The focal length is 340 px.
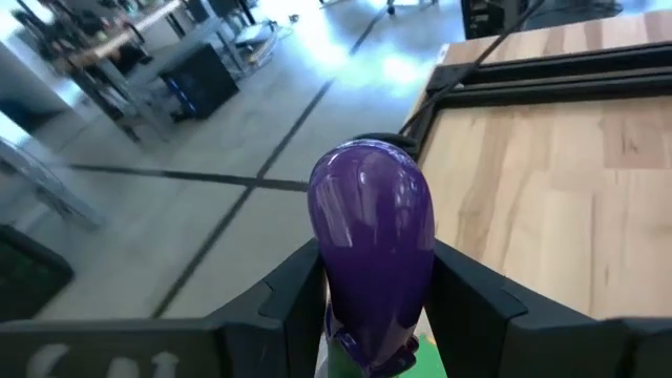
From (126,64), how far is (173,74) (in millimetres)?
612

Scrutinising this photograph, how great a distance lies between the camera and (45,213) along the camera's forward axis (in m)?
2.961

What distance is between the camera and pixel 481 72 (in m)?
0.458

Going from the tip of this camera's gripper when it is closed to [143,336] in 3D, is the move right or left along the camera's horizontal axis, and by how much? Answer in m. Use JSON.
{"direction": "left", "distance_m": 0.031}

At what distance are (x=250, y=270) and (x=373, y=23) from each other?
107.77 inches

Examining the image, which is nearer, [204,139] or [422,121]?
[422,121]

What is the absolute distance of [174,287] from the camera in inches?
66.99

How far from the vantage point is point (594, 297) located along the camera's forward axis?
0.244m

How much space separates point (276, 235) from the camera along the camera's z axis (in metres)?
1.676

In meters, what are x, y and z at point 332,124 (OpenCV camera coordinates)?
(-0.046, -0.450, 2.251)

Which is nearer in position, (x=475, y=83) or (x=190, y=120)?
(x=475, y=83)

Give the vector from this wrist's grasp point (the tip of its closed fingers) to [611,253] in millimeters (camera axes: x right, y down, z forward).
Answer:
(200, 28, 150)

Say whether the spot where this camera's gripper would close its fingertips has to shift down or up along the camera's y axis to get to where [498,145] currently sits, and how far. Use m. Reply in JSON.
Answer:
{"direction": "up", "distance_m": 0.072}

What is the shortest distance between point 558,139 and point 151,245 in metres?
2.202

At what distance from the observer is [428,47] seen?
99.01 inches

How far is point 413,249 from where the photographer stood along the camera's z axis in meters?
0.082

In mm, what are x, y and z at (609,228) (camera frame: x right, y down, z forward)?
(219, 29, 273)

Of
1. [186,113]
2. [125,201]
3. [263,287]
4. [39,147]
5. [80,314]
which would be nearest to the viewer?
[263,287]

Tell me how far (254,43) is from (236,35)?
25.1 centimetres

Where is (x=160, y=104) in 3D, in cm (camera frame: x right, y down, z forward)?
(-176.3, -86.8, 332.7)

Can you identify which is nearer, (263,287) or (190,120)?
(263,287)

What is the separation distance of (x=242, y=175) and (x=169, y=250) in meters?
0.621

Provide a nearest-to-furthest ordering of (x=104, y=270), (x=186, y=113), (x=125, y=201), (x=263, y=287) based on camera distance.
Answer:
(x=263, y=287)
(x=104, y=270)
(x=125, y=201)
(x=186, y=113)

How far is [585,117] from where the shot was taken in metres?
0.363

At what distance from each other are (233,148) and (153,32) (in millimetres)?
1831

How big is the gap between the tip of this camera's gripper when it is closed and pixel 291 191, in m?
1.797

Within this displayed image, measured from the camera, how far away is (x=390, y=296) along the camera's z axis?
84 mm
